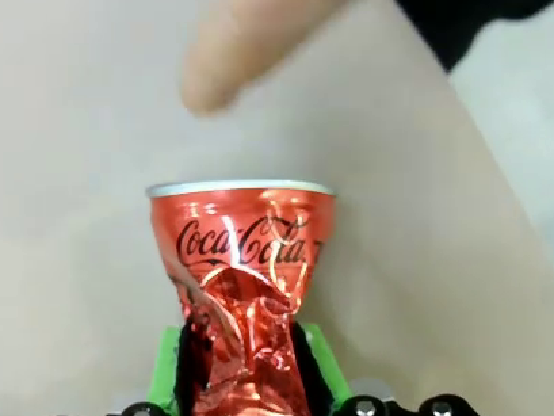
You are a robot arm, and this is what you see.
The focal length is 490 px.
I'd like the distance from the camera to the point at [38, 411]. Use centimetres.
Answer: about 16.7 cm
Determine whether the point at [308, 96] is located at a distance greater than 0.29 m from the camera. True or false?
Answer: false
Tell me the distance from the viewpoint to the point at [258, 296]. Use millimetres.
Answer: about 119 mm
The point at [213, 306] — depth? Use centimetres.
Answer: about 11.9 cm
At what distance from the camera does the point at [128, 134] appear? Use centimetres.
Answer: about 16.5 cm
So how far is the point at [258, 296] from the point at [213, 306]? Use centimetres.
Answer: about 1.1 cm
